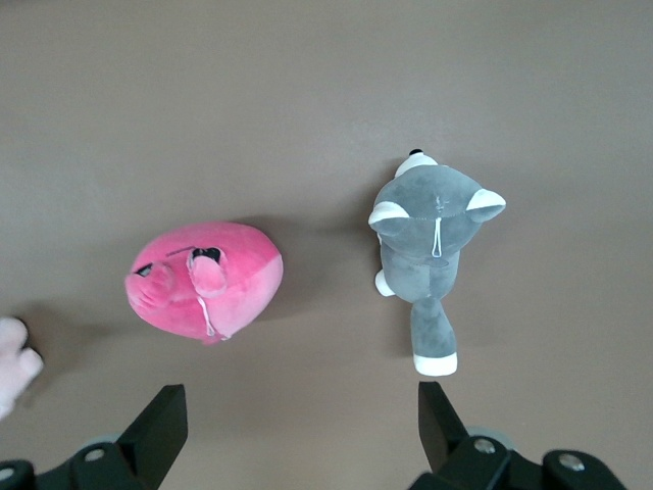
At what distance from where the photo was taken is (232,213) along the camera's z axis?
0.561m

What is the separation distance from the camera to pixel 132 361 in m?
0.600

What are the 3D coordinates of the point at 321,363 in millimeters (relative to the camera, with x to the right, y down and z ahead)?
(-11, 178, 600)

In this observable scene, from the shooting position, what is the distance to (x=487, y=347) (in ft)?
1.950

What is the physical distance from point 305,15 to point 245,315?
1.294ft

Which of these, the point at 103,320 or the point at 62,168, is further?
the point at 103,320

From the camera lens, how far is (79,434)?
62.1 centimetres

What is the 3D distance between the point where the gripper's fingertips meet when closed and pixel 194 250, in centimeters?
27.6

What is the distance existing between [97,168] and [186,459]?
1.537 feet

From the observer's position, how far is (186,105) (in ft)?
1.756

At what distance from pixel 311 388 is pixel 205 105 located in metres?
0.440

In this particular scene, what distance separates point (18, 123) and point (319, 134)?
416mm

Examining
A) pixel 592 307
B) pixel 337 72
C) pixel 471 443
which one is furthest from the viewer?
pixel 592 307

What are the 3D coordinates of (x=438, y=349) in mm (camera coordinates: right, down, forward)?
(132, 125, 477)

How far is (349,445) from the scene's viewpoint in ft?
2.048

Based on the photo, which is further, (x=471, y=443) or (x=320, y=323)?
(x=320, y=323)

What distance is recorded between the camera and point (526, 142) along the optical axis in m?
0.542

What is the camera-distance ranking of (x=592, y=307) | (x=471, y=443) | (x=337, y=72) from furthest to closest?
(x=592, y=307)
(x=337, y=72)
(x=471, y=443)

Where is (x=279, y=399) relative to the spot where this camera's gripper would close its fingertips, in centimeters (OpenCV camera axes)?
(-6.7, 17.7, 44.7)

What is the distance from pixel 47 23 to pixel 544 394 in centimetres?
88.4

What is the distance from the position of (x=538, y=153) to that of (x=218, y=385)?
578mm

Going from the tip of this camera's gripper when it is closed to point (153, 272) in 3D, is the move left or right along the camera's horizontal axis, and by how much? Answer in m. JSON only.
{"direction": "left", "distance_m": 0.164}

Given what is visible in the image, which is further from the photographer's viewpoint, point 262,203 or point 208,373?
point 208,373

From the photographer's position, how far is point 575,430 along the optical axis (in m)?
0.617

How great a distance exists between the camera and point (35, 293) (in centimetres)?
58.1

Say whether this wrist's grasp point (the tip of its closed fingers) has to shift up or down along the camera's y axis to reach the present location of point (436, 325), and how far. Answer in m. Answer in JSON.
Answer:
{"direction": "down", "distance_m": 0.036}

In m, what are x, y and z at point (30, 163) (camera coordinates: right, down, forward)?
(-0.420, -0.116, 0.549)
